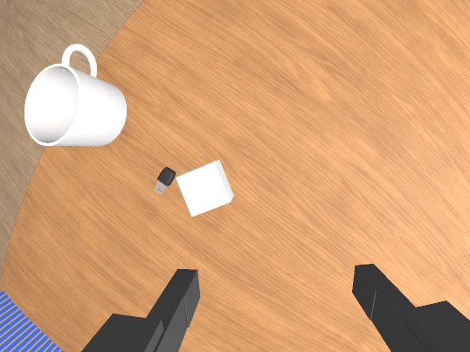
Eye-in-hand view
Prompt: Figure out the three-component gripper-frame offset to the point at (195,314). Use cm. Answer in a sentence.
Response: The move is 10.1 centimetres to the left, 15.5 centimetres down and 19.2 centimetres forward.

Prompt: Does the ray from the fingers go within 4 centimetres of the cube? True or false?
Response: false

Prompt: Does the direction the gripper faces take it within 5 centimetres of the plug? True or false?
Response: false

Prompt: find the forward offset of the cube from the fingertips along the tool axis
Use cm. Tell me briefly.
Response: Close to 14.7 centimetres.

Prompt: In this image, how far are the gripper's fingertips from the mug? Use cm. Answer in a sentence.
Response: It measures 33.7 centimetres.

